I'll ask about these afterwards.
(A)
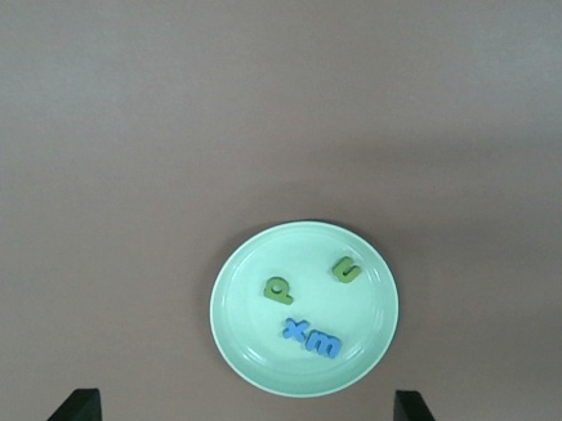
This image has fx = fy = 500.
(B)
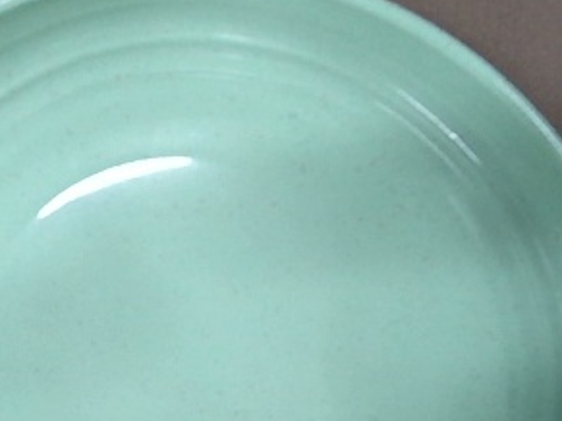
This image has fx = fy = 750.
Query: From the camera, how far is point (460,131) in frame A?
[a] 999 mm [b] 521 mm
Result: [b] 521 mm
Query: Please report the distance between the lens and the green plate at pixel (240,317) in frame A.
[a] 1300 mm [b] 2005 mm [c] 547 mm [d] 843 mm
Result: [c] 547 mm
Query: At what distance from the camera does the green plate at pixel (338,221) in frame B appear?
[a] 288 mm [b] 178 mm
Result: [b] 178 mm
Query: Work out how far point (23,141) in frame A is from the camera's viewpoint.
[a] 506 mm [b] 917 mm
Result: [a] 506 mm
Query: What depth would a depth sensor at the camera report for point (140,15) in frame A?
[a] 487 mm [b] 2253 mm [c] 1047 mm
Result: [a] 487 mm
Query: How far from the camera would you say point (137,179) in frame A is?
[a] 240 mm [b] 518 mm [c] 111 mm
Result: [b] 518 mm
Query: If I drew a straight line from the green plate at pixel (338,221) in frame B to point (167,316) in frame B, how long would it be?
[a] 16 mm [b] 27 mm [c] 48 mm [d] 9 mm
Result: [c] 48 mm
